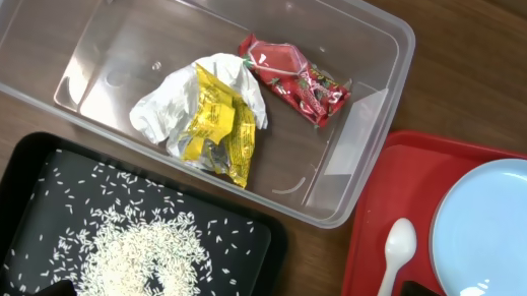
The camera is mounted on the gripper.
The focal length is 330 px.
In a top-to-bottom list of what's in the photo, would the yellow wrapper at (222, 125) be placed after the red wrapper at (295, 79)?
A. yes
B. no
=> A. yes
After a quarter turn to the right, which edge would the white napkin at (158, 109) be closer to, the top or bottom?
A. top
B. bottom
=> A. top
